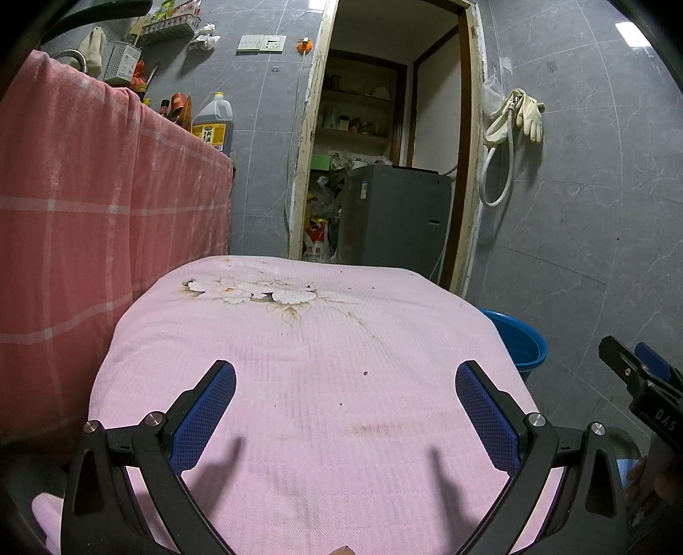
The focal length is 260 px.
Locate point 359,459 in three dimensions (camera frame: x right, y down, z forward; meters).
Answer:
(0.008, 0.088, 0.114)

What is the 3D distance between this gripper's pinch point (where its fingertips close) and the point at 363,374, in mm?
58

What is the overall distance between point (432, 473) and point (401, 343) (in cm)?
13.3

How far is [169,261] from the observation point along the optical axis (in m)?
0.384

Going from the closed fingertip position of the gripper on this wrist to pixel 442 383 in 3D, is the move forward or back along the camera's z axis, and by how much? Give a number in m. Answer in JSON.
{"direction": "forward", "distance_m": 0.051}

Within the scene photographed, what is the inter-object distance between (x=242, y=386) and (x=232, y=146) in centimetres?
84.1

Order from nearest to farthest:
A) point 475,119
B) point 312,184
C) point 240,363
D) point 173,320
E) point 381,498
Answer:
point 381,498, point 240,363, point 173,320, point 475,119, point 312,184

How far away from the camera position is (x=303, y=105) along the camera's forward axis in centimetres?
73.8

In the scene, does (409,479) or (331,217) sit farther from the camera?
(331,217)

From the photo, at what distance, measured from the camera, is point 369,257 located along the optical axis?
1339 mm

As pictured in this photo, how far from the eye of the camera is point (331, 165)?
73.93 inches

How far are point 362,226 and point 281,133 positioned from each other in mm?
693

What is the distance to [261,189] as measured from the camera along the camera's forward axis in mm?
804

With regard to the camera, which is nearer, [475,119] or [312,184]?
[475,119]

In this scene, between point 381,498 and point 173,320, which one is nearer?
point 381,498

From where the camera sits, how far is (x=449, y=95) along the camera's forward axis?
127.4 cm

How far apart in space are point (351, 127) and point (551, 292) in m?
1.955

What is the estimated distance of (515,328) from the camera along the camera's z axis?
20.99 inches

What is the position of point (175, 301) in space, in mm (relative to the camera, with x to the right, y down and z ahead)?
(-185, 15, 247)

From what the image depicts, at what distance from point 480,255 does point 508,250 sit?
0.143m

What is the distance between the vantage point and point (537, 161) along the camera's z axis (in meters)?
0.711

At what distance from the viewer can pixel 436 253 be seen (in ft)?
4.681

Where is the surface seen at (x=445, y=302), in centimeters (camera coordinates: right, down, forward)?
(14.1, 2.1, 34.3)

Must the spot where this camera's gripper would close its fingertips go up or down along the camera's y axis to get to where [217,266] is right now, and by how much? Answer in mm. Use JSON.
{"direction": "up", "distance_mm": 69}

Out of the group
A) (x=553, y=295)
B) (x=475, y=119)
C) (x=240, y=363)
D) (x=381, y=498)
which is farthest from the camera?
(x=475, y=119)

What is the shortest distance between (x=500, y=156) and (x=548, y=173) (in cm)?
27.1

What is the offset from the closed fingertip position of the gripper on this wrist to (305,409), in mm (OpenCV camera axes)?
(-23, 39, 16)
